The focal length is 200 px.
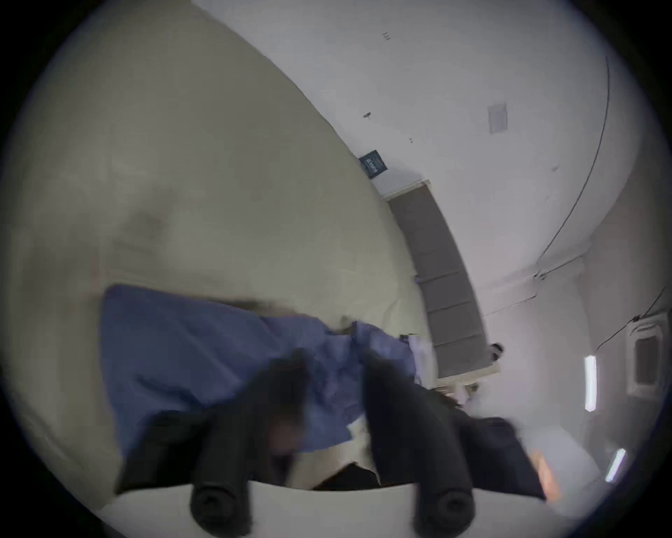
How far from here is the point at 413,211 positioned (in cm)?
114.0

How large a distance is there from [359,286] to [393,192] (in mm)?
1088

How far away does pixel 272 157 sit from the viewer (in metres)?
0.292

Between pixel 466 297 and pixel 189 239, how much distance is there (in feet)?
3.365

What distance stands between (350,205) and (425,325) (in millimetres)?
653

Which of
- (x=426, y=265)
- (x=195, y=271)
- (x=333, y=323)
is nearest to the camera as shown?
(x=195, y=271)

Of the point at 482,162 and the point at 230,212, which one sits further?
the point at 482,162

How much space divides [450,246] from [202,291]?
1092mm

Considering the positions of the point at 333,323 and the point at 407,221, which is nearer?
the point at 333,323

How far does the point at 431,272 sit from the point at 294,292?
89.3 centimetres

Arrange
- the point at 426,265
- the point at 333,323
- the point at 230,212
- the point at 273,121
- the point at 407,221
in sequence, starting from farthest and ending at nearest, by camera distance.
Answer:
the point at 407,221 → the point at 426,265 → the point at 273,121 → the point at 333,323 → the point at 230,212

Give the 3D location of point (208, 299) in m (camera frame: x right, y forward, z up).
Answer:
(-0.108, 0.144, -0.025)

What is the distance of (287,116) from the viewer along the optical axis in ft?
1.317

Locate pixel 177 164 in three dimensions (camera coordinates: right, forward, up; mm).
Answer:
(-160, 139, 106)

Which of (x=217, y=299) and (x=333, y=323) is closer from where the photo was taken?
(x=217, y=299)

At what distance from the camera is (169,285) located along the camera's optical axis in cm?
11.7

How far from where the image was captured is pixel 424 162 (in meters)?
1.089

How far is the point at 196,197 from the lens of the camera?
0.156 metres

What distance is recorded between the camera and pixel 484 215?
1.583m

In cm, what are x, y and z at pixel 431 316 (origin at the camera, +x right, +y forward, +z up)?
(45.9, 87.8, -22.6)

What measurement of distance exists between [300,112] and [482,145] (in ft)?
3.977

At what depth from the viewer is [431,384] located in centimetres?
71.2

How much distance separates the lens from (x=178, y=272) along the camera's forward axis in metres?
0.127
